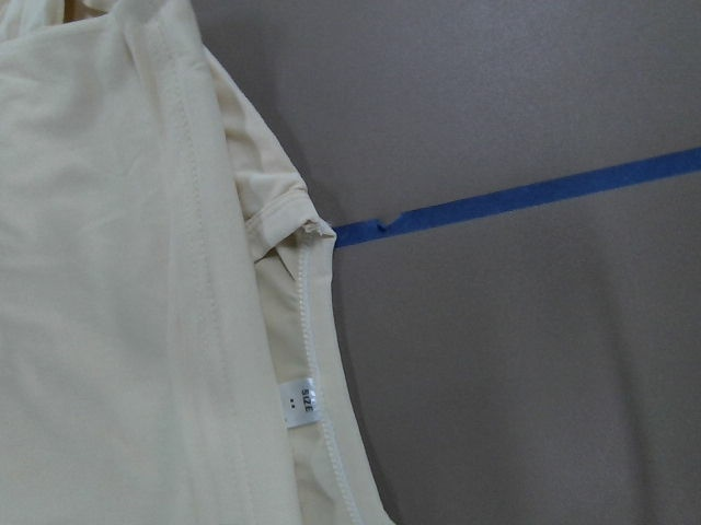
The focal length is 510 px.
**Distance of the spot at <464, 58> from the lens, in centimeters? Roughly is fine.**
23 cm

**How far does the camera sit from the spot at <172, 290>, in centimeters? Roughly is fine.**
24 cm

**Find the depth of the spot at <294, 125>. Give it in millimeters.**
246 mm

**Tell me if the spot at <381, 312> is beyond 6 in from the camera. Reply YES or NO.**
YES

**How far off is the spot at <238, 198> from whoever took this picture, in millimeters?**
236 mm

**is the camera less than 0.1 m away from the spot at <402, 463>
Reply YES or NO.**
NO

